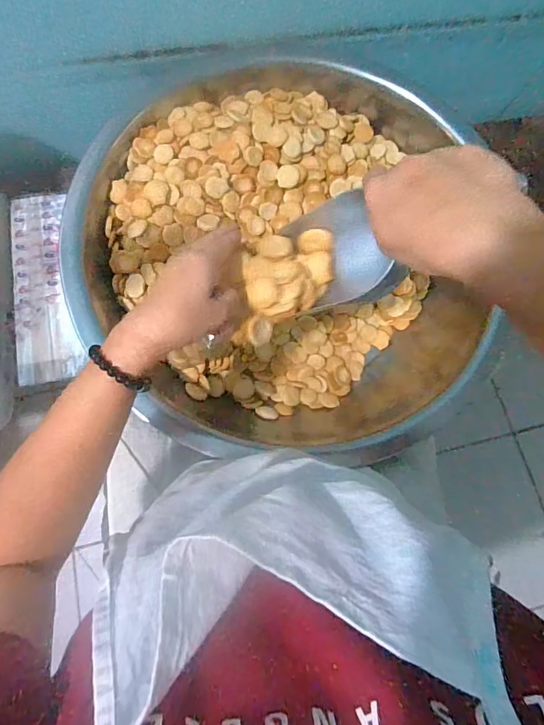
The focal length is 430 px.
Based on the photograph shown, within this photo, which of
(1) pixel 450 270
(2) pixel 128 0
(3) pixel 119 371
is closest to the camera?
(1) pixel 450 270

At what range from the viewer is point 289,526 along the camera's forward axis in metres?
0.279

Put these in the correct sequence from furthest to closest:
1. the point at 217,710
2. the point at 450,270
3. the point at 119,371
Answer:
the point at 119,371 → the point at 450,270 → the point at 217,710

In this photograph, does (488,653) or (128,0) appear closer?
(488,653)

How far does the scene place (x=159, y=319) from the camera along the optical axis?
0.323 metres

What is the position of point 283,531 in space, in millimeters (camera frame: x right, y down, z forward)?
(5, 97, 273)

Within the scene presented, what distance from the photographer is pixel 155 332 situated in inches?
12.55

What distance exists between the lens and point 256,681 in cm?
23.8

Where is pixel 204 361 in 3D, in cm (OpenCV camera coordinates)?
(-10.7, -0.8, 66.4)

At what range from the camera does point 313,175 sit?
650mm

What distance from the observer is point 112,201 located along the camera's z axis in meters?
0.614

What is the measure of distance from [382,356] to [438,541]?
482 millimetres

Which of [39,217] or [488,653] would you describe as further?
[39,217]

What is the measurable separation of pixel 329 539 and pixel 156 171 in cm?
56.5

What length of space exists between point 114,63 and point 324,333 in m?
0.595

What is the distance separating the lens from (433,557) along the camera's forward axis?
0.278m

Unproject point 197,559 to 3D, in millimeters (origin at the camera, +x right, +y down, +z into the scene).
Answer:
(-45, 112, 267)

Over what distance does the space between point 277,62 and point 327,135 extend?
16.5 centimetres

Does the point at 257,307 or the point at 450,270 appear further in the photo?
the point at 257,307

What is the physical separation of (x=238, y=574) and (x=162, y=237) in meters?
0.493

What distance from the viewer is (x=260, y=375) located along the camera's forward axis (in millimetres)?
706

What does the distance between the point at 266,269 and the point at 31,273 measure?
51.7 centimetres

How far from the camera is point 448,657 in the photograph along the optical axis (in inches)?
8.92
